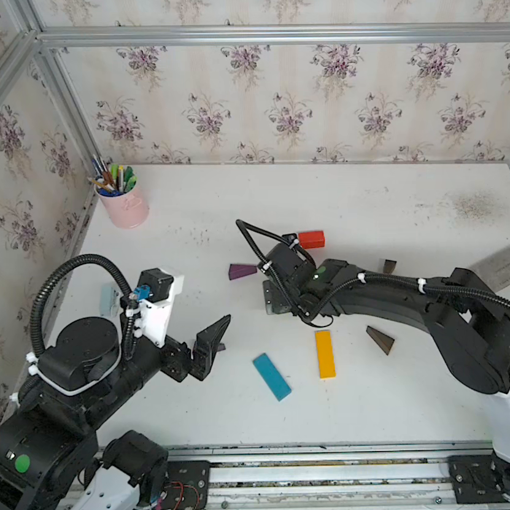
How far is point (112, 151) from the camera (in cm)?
122.0
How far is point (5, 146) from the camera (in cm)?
88.7
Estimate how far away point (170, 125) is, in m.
1.173
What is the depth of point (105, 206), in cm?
104.2
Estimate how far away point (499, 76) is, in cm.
107.9
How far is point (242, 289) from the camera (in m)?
0.983
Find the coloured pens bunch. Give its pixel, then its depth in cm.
(110, 180), 104.1 cm
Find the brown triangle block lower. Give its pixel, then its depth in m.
(385, 342), 0.882 m
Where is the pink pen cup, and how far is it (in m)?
(131, 210), 1.028 m
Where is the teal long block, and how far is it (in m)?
(262, 362), 0.871 m
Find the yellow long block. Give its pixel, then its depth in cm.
(325, 356), 88.8 cm
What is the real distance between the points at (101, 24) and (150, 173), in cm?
42.1
